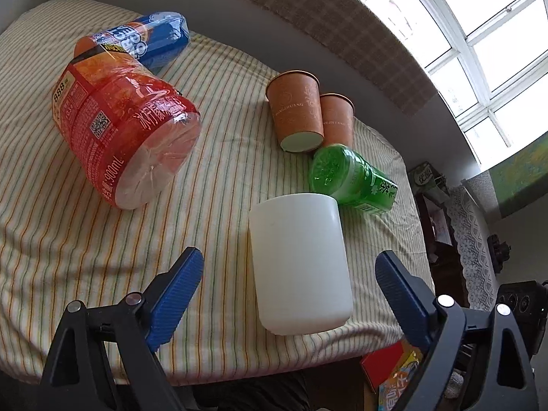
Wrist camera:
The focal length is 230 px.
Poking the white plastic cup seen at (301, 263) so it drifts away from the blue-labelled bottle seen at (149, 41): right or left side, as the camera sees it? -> left
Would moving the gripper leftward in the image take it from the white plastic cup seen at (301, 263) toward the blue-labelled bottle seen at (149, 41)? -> yes
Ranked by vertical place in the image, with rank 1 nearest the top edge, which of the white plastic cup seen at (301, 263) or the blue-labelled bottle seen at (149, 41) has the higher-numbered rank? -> the white plastic cup
